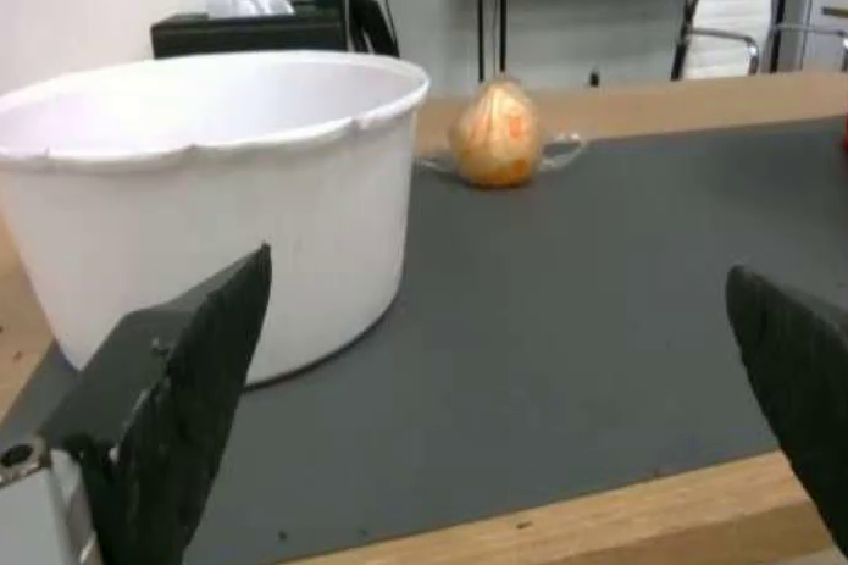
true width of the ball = 0.075 m
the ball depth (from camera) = 0.478 m
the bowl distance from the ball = 0.294 m
